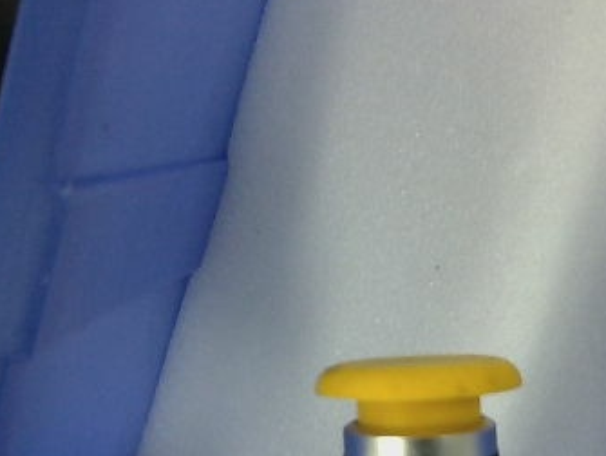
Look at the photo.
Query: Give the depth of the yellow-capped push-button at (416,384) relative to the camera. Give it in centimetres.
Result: 14.7 centimetres.
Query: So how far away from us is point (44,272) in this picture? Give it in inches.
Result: 5.5 inches.
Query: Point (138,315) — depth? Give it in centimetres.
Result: 20.7 centimetres.
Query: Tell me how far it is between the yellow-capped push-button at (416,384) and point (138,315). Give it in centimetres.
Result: 8.5 centimetres.
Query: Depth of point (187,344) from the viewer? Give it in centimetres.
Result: 25.2 centimetres.
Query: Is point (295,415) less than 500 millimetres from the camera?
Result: Yes.
